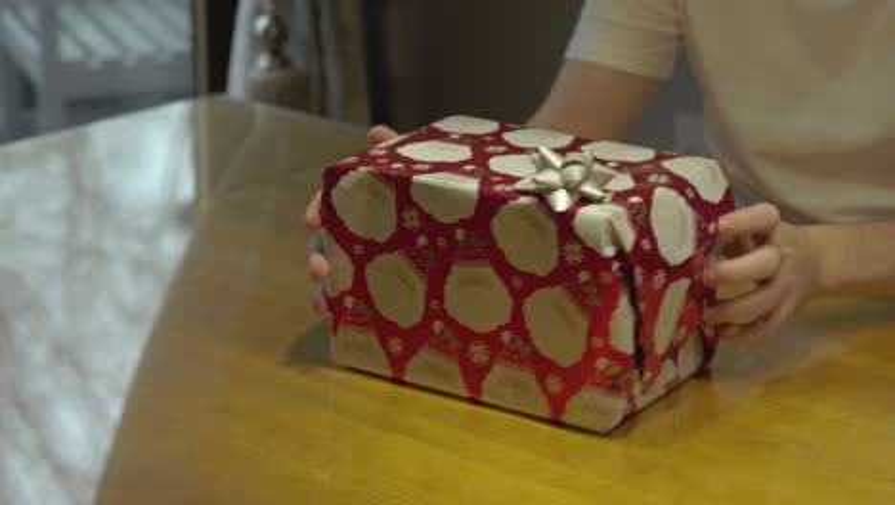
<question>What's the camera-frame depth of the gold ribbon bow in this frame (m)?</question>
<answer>1.58 m.</answer>
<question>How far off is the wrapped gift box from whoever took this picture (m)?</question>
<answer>1.61 m.</answer>
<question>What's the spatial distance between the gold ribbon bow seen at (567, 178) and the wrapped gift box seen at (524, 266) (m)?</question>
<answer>0.08 m.</answer>
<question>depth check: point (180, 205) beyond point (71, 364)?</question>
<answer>Yes.</answer>
